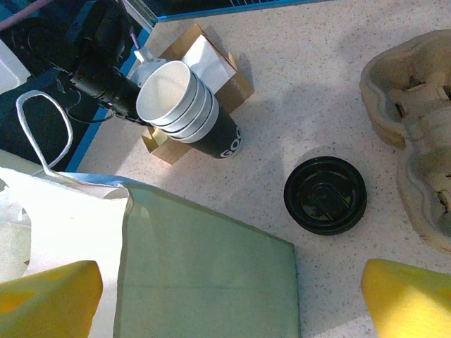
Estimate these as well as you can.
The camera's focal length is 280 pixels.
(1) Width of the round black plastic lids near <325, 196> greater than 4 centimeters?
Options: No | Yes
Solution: Yes
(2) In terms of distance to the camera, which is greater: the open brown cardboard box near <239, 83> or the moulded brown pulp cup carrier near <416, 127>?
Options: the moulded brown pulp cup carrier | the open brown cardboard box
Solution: the open brown cardboard box
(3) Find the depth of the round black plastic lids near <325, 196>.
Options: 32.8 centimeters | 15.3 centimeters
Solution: 32.8 centimeters
